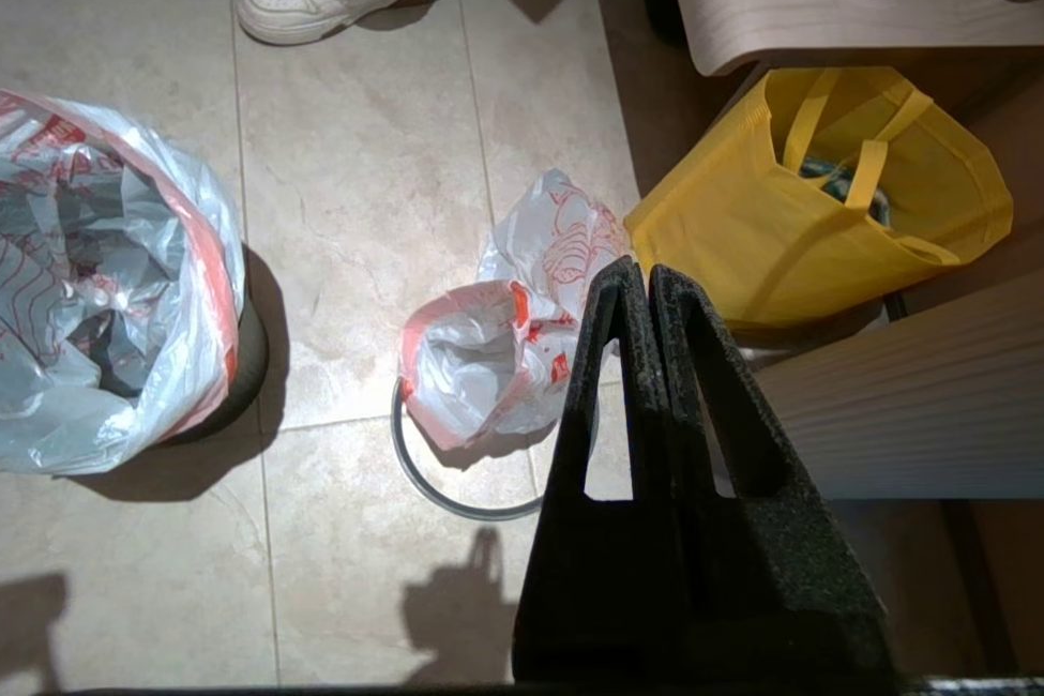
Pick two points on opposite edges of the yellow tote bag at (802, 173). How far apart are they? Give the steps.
Physical size ≈ 25.5 cm
Opposite edges: (765, 76), (854, 304)
Size in the image = √((854 − 765)² + (304 − 76)²) = 245 px
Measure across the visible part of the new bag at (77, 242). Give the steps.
Physical size ≈ 29.5 cm
Opposite edges: (77, 103), (77, 474)
Size in the image = 474 − 103 = 371 px
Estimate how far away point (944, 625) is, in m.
0.94
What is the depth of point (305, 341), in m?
0.83
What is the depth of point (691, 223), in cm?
77.0
